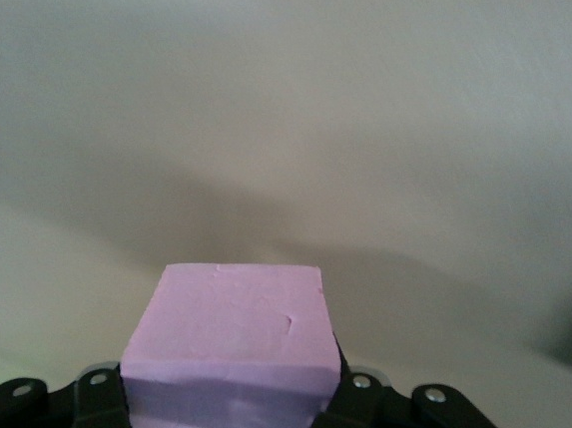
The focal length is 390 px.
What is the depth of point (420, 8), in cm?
18.2
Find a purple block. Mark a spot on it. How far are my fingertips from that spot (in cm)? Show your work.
Where the fingertips would meet: pixel (240, 354), depth ~ 16.4 cm
Purple block: pixel (232, 357), depth ~ 10.6 cm
Forward = object depth - fingertip depth = 10.6 - 16.4 = -5.8 cm
Right of the fingertips ~ 0.1 cm
Down from the fingertips ~ -2.1 cm
Distance = sqrt(forward**2 + right**2 + down**2) = sqrt((-5.8)**2 + 0.1**2 + (-2.1)**2) = 6.2 cm
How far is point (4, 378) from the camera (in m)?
0.333
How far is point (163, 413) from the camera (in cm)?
10.9
